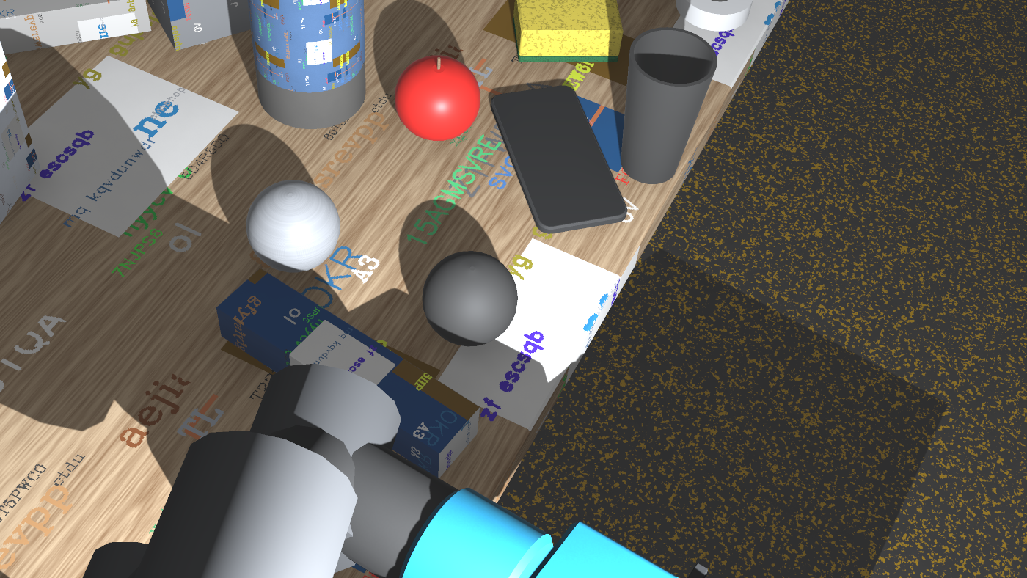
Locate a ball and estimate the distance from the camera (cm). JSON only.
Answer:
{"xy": [469, 298], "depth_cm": 84.0}

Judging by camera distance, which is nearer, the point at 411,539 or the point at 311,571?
the point at 311,571

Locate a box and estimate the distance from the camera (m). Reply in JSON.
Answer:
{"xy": [330, 341], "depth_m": 0.839}

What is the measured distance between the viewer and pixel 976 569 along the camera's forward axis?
62.68 inches

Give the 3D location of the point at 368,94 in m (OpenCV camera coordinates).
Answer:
(-0.120, -0.162, 1.039)

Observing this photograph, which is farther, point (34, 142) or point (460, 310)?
point (34, 142)

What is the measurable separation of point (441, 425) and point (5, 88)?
1.298ft

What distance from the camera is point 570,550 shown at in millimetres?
565

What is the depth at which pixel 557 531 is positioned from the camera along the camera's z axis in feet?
5.185

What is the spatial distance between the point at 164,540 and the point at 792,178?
1680 mm

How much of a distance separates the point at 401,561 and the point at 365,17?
2.164ft

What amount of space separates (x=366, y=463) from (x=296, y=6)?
455mm

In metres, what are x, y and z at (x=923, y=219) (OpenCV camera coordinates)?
(0.643, -0.109, 1.964)

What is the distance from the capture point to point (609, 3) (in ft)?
3.547

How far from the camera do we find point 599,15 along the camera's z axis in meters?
1.070

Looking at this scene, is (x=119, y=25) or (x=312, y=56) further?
(x=119, y=25)

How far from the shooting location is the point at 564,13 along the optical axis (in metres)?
1.068

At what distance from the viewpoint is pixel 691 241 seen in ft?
6.228

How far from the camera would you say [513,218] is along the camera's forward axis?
3.172 feet
